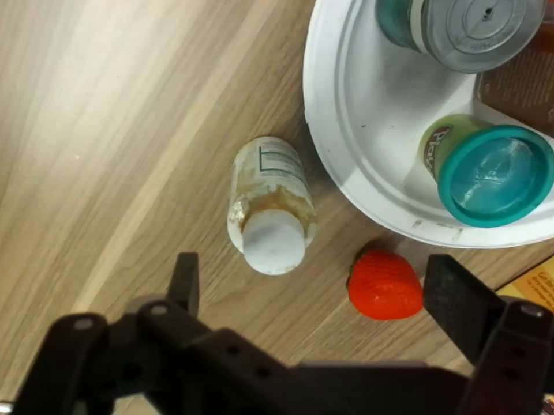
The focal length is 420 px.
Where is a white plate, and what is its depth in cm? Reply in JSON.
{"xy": [364, 150], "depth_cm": 24.4}
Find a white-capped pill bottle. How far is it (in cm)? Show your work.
Position in the image: (273, 196)
Opposite edges: (227, 218), (309, 194)
Span in the image = √((309 - 227)² + (218 - 194)²) = 85 px
Real span ≈ 3.9 cm
Depth = focal length · real span / span in the image = 420 · 3.9 / 85 = 19.3 cm
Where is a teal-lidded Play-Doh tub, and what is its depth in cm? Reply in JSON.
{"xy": [494, 173], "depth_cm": 20.4}
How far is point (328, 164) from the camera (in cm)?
23.8
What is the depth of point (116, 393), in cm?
11.4
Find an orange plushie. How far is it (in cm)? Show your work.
Position in the image: (384, 285)
Opposite edges: (384, 249), (384, 320)
Span in the image = 320 - 249 = 71 px
Real span ≈ 4.4 cm
Depth = focal length · real span / span in the image = 420 · 4.4 / 71 = 26.0 cm
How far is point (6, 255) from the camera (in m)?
0.31
